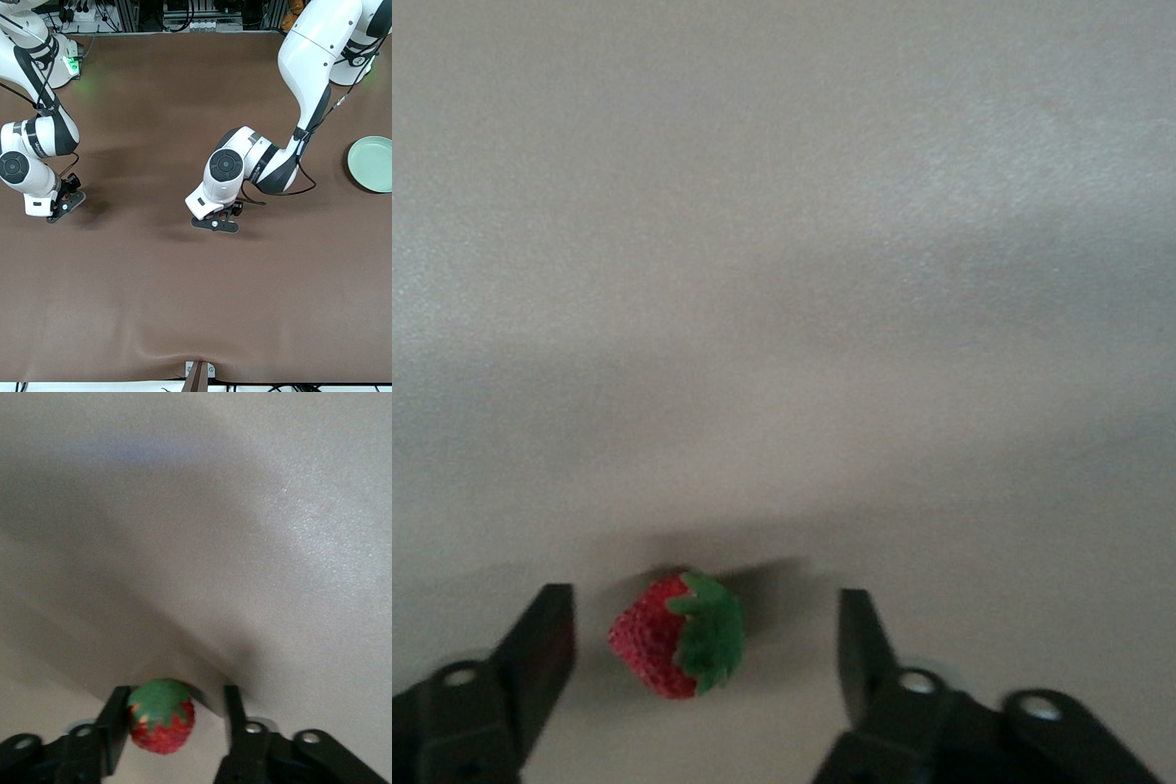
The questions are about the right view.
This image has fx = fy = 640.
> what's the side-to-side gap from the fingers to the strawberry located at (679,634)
0.2 inches left
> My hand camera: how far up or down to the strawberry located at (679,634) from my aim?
0.2 inches up
